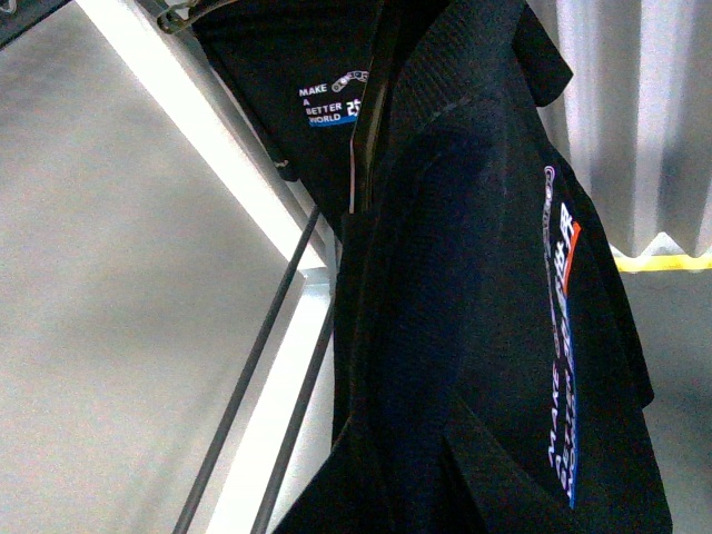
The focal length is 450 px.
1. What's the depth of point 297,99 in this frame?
93.6 cm.
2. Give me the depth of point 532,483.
6.4 cm.
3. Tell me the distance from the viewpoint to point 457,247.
6.9 cm.
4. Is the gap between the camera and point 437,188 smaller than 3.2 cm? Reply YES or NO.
NO.
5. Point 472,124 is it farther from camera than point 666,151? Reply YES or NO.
NO.
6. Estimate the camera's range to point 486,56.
7.7 cm.
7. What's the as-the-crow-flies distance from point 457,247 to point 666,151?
120.3 cm.
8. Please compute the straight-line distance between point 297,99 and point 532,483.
97.0 cm.
